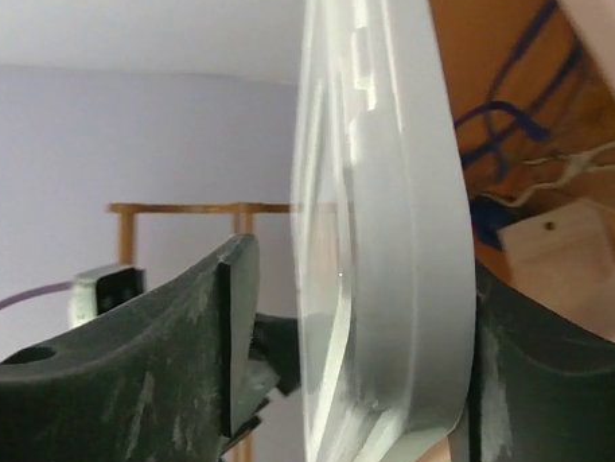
How far left/right must the TCP travel to sit in line with the white lid @ 382,225?
Answer: Right by 0.9 centimeters
From the camera, how far is the white lid @ 382,225?
(1) 18.7 centimeters (2) 10.1 centimeters (3) 63.3 centimeters (4) 34.4 centimeters
Answer: 2
